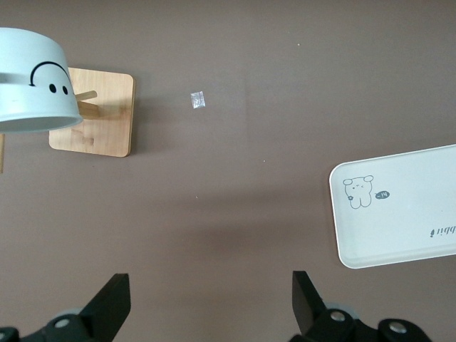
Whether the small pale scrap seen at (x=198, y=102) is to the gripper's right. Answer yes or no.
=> no
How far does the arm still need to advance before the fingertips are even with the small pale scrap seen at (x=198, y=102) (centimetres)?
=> about 38.4 centimetres
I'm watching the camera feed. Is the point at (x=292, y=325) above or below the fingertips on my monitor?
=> below
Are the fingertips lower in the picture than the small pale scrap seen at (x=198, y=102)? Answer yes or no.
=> yes
